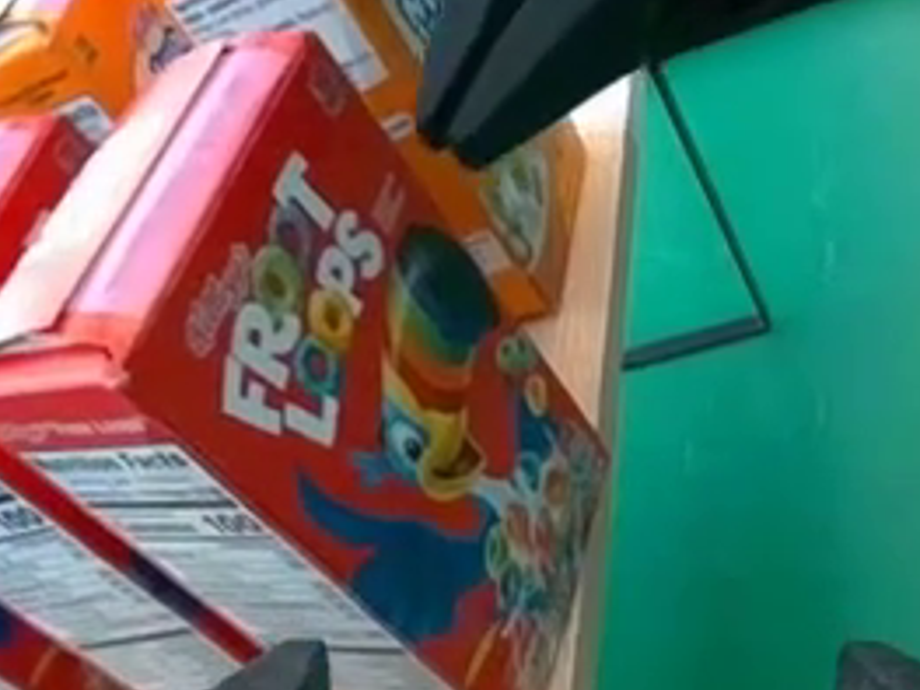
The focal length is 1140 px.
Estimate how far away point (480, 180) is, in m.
0.275
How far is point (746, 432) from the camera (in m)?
0.444
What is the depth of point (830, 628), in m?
0.378
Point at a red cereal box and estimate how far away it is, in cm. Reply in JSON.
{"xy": [250, 362], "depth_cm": 16.8}
